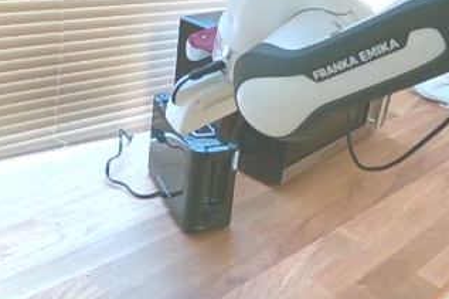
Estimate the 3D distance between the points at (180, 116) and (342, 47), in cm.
27.3
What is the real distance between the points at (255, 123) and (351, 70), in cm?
11.9
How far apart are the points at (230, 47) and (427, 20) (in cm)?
26.9
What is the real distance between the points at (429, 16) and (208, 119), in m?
0.363
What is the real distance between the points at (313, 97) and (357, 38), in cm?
7.0
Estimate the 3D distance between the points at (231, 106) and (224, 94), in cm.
3.5
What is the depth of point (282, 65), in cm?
48.8
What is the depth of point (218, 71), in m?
0.659
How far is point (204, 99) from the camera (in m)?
0.658
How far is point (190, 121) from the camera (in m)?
0.677
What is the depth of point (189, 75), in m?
0.631
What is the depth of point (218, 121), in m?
0.773
